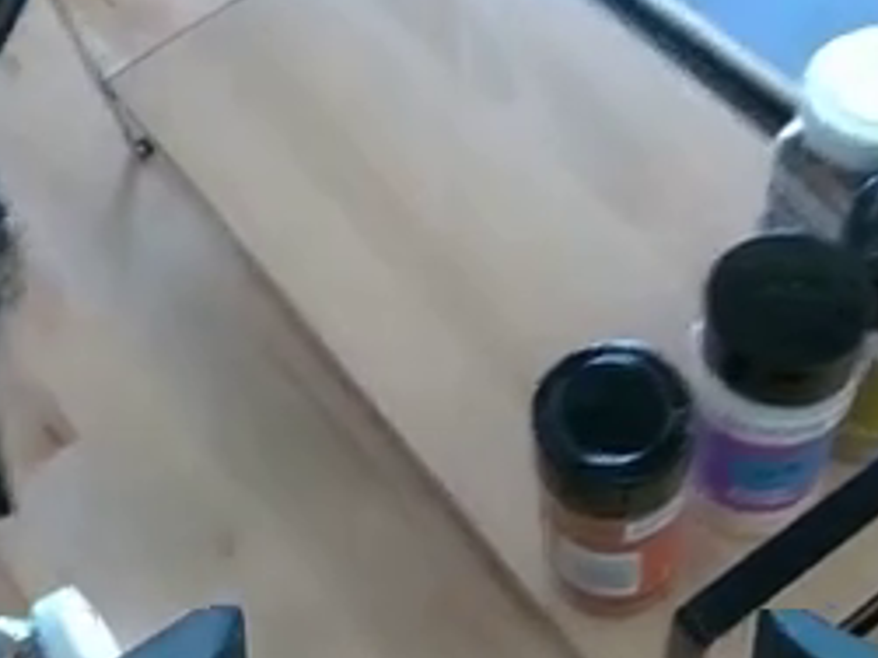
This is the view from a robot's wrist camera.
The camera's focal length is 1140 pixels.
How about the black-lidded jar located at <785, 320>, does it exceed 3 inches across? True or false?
false
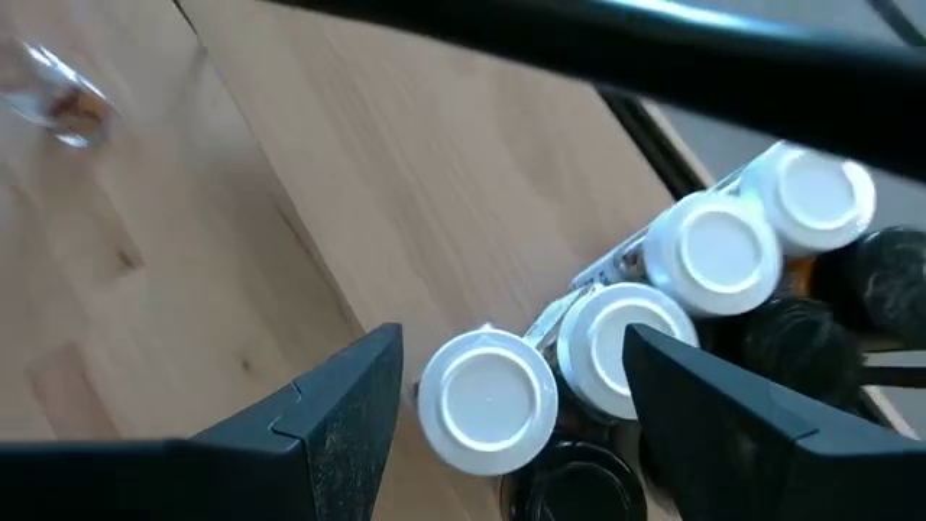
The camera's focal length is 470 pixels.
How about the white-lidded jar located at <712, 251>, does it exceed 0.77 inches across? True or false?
true
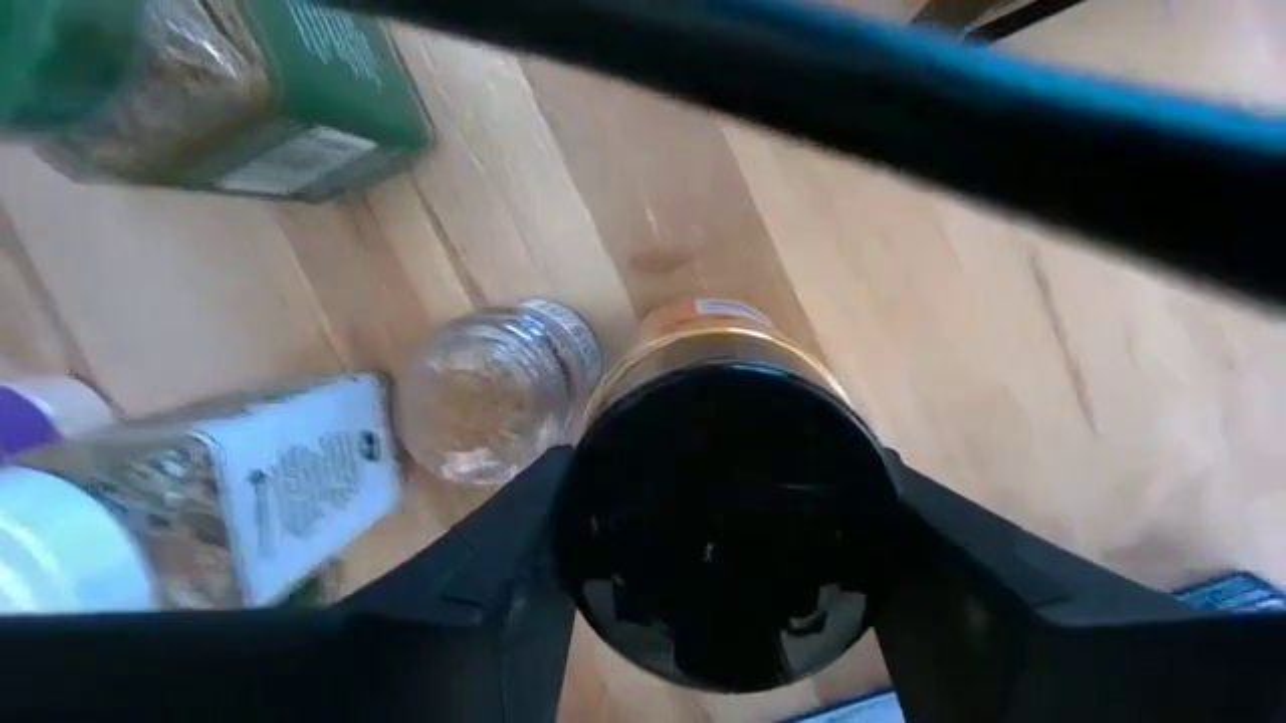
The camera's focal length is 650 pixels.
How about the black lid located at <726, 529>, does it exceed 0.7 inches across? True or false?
true
